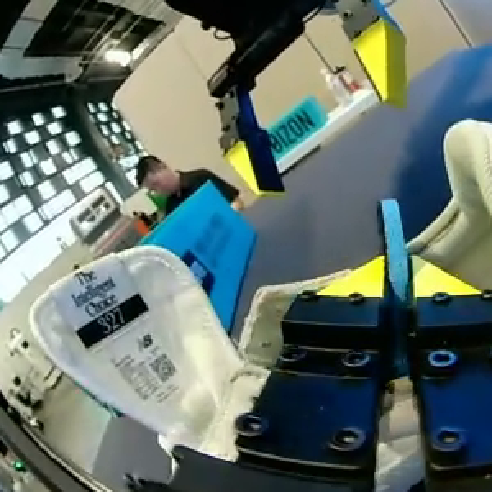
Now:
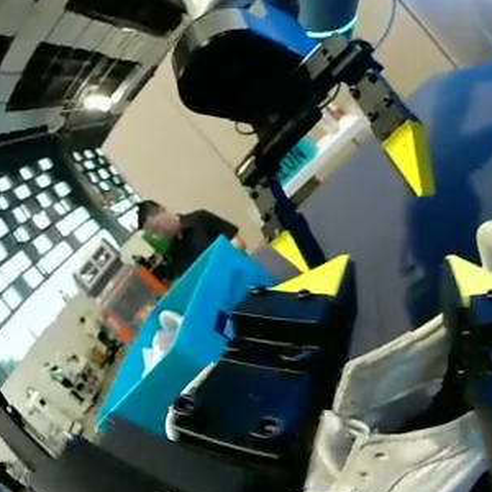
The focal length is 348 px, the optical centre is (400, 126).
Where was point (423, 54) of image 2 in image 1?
[442, 34]
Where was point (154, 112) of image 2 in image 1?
[169, 67]
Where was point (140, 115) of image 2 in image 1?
[154, 69]
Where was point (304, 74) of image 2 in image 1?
out of view
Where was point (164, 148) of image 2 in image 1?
[175, 104]
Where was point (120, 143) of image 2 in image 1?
[131, 95]
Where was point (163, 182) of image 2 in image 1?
[169, 138]
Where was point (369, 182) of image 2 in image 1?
[368, 147]
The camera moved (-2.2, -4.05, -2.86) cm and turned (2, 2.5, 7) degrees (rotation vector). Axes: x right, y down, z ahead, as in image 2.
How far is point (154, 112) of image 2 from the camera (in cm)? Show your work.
Same point in image 1: (169, 67)
Lens distortion: too large to triangulate
Estimated depth ≈ 201.4 cm
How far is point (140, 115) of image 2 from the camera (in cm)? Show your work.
Same point in image 1: (154, 69)
Lens distortion: too large to triangulate
Estimated depth ≈ 198.8 cm
